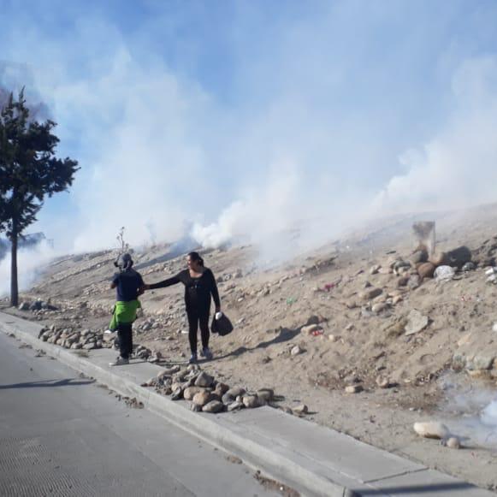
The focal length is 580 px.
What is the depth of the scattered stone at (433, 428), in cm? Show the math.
Edge pixels: (412, 427), (449, 431)
Actual span: about 29.1 cm
Apparent span = sqrt((449 - 412)^2 + (431 - 427)^2) = 37 px
Depth = focal length * actual span / apparent span = 580 * 29.1 / 37 = 456.2 cm
